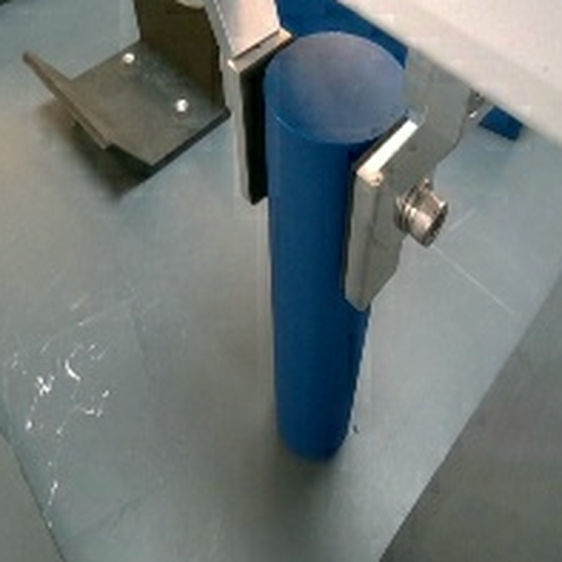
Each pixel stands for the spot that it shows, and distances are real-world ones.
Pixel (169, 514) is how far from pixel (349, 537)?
8.8 cm
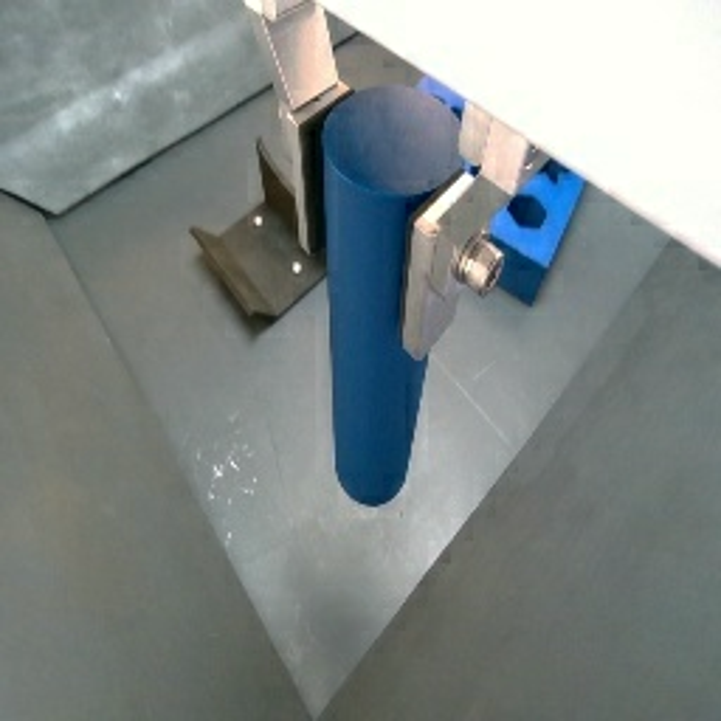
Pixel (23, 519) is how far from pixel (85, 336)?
18.4 cm
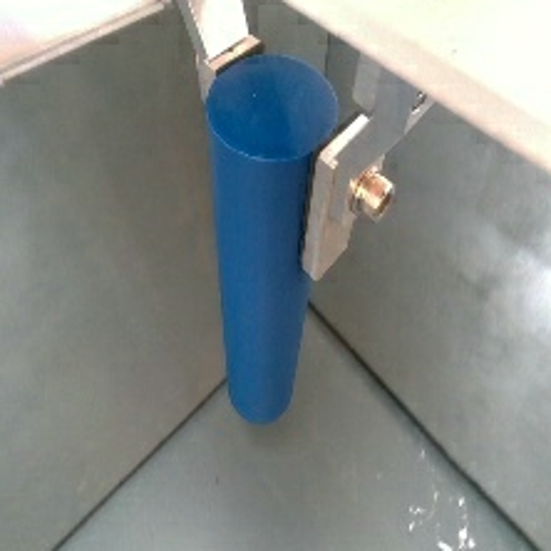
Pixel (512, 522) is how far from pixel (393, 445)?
8.3 cm
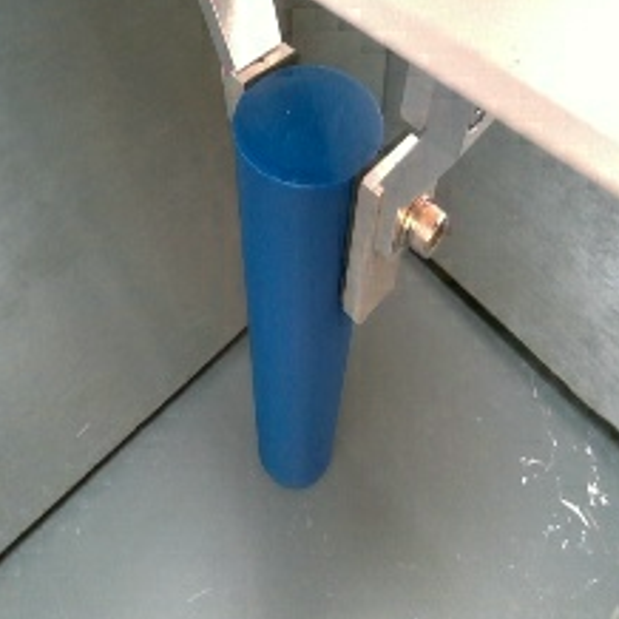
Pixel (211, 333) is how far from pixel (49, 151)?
10.5 cm
